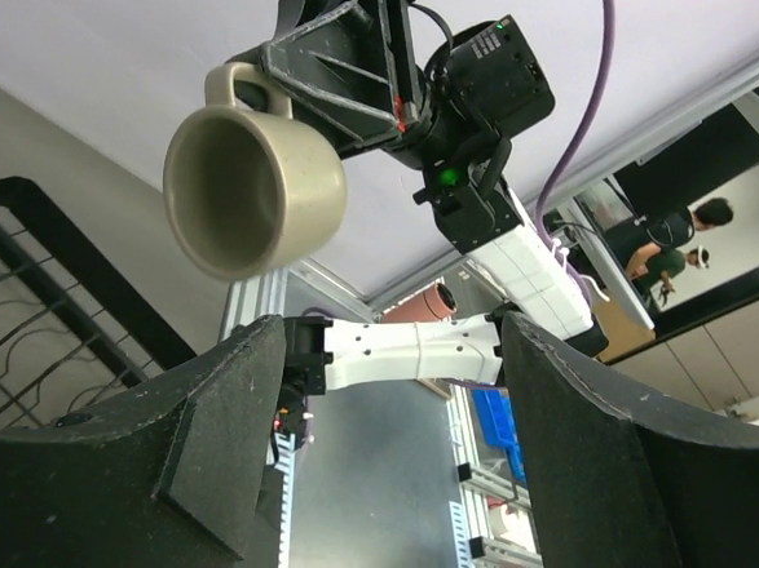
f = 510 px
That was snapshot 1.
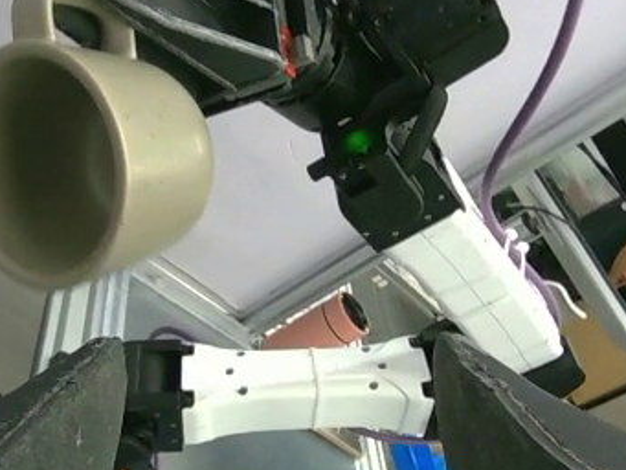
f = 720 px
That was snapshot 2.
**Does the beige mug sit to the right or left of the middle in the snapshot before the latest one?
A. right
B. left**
B.

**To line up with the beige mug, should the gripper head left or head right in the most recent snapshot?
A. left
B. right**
A.

